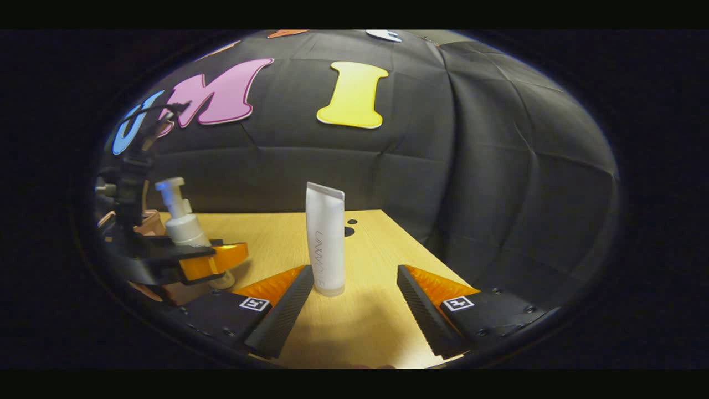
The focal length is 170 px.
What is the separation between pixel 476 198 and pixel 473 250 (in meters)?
0.251

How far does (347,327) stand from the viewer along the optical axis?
0.158 meters

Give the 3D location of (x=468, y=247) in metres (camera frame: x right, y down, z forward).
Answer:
(0.483, 0.166, 0.567)

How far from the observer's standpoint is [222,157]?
31.4 centimetres

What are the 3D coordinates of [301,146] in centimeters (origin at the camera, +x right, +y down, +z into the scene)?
(-13.5, -19.0, 37.2)

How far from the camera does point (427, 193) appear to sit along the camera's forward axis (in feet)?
1.947

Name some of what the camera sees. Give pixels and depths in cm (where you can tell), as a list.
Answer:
- pale wooden worktop [376, 327]: 16.0 cm
- upright white squeeze tube [325, 241]

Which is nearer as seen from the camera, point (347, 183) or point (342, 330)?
point (342, 330)

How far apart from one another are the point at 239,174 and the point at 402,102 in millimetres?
527

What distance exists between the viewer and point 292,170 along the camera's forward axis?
0.403 m

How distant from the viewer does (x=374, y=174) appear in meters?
0.482

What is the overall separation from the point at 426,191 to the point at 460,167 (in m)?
0.198

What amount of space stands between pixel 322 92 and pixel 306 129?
5.15 inches

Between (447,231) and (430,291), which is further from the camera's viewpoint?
(447,231)

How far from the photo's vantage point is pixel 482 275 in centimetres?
51.1

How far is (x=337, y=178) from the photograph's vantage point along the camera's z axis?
455mm

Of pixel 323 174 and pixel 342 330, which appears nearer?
pixel 342 330

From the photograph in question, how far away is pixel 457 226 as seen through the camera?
1.986 ft
